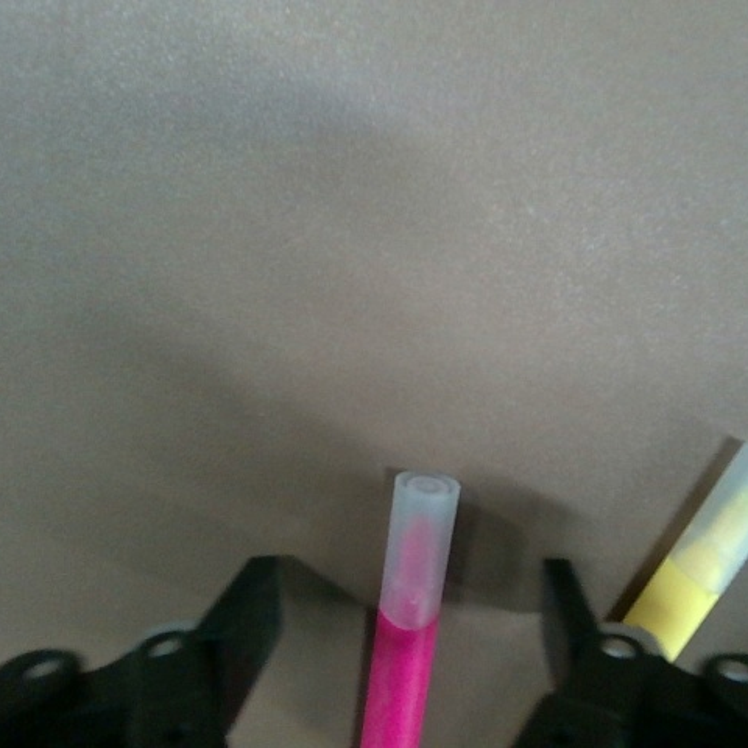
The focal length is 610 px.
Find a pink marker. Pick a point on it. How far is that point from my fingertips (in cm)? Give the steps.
Where the fingertips would meet: pixel (410, 609), depth ≈ 16.4 cm
Pink marker: pixel (424, 499), depth ≈ 14.0 cm
Forward = object depth - fingertip depth = 14.0 - 16.4 = -2.4 cm
Right of the fingertips ≈ 0.5 cm
Down from the fingertips ≈ -3.5 cm
Straight-line distance = √(forward² + right² + down²) = √((-2.4)² + 0.5² + (-3.5)²) = 4.3 cm
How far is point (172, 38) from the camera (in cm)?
12.3
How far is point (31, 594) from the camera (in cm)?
15.3
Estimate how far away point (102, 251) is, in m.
0.133
